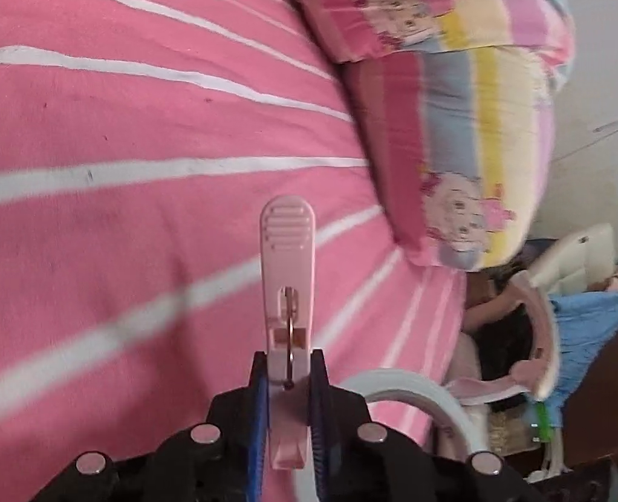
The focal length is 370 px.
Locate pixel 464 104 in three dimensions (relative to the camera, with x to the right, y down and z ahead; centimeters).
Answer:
(19.2, -18.1, 40.5)

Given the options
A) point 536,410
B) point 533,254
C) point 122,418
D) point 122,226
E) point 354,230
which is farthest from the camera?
point 533,254

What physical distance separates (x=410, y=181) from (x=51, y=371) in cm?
43.9

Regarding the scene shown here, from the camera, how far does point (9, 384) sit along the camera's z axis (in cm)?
8.0

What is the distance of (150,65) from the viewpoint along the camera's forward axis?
7.09 inches

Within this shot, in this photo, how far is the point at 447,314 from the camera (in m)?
0.607

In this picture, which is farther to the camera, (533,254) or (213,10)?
(533,254)

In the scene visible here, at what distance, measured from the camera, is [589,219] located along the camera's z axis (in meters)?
1.291

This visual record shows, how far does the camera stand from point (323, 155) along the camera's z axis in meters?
0.357

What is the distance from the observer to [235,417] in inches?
3.31

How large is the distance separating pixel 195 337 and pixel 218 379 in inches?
0.87

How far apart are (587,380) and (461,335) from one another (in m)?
0.796

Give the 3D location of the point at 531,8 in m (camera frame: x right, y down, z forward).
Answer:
(0.299, -0.324, 0.350)

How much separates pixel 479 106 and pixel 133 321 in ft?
1.442

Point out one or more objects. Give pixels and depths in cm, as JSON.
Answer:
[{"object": "pink basket", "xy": [533, 348], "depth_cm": 67.3}, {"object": "pale pink plastic clothes peg", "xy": [285, 263], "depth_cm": 10.0}, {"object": "pink striped bed", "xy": [49, 178], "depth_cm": 11.4}]

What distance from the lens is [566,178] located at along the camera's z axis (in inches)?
51.35

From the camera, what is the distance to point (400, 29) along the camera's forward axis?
1.276 feet

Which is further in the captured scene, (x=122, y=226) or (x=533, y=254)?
(x=533, y=254)
